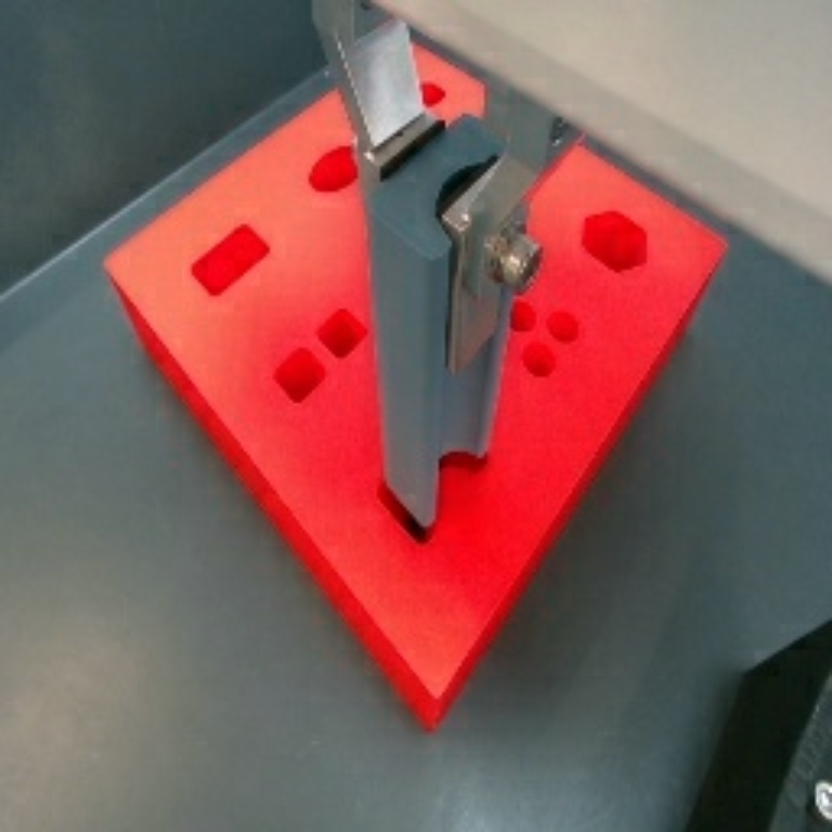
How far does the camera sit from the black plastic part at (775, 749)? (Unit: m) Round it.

0.16 m

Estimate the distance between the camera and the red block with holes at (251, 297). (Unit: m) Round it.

0.24 m

